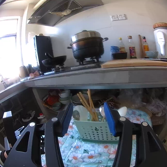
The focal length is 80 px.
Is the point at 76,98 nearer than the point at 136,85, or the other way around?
the point at 136,85

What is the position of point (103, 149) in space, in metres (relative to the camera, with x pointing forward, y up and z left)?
(0.232, -0.270, -0.079)

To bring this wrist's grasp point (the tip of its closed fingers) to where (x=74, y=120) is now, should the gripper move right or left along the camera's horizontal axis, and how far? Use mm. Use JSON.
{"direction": "left", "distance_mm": 45}

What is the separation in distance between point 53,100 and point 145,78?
1.004 metres

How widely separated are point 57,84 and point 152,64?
0.582 metres

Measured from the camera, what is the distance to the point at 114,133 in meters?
0.064

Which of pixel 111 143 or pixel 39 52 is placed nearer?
pixel 111 143

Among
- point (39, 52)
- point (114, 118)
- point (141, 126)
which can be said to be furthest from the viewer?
point (39, 52)

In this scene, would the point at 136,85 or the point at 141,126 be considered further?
the point at 136,85

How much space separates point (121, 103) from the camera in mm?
555

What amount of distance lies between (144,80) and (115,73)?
148mm

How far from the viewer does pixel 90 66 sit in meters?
0.536

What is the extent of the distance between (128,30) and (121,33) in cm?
9.9

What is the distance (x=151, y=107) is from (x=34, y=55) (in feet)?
5.140

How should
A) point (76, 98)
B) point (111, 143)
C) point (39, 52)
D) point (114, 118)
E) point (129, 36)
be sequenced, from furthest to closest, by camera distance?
1. point (39, 52)
2. point (76, 98)
3. point (129, 36)
4. point (111, 143)
5. point (114, 118)

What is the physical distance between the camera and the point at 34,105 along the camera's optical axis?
1375mm

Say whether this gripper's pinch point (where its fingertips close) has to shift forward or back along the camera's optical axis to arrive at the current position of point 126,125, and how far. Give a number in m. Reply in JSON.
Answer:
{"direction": "back", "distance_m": 0.065}

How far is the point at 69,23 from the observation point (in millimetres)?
902

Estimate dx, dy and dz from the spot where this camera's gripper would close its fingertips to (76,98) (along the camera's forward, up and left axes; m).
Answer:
(0.724, -0.126, 0.083)

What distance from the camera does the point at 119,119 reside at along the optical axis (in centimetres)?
7.3

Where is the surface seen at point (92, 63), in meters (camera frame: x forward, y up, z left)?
(0.574, 0.146, -0.062)

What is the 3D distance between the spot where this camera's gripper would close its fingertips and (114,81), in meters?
0.265

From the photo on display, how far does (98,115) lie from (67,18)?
1295mm

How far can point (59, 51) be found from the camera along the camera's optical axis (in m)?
1.156

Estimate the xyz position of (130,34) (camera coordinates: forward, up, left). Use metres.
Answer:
(0.631, 0.544, -0.505)

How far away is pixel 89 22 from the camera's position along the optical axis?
0.792 metres

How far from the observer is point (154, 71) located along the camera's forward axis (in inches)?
9.54
